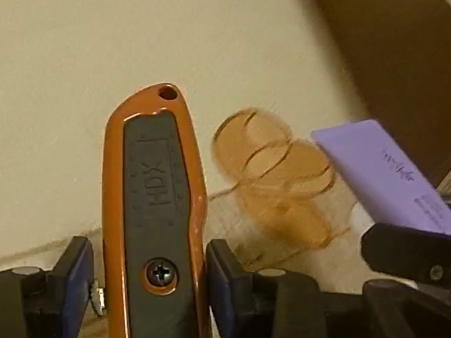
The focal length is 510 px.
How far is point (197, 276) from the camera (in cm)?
13.7
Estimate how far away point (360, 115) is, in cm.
36.0
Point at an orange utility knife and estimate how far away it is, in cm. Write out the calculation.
Position in the image: (155, 192)
Edge pixels: (103, 239), (202, 235)
Span in the image = sqrt((202 - 103)^2 + (239 - 235)^2) = 99 px
Actual span: about 2.9 cm
Distance from the camera = focal length * actual span / span in the image = 510 * 2.9 / 99 = 14.9 cm
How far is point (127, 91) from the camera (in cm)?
34.9
